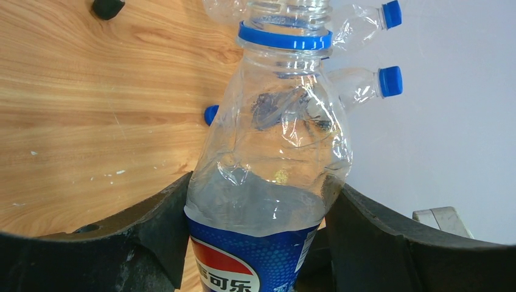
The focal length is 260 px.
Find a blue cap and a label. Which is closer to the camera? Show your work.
Blue cap: pixel (389, 74), depth ≈ 26.5 cm
Label: pixel (246, 264), depth ≈ 10.9 cm
Compare the depths: 10.9 < 26.5
Answer: label
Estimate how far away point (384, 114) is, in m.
0.73
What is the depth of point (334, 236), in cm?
12.5
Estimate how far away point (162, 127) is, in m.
0.30
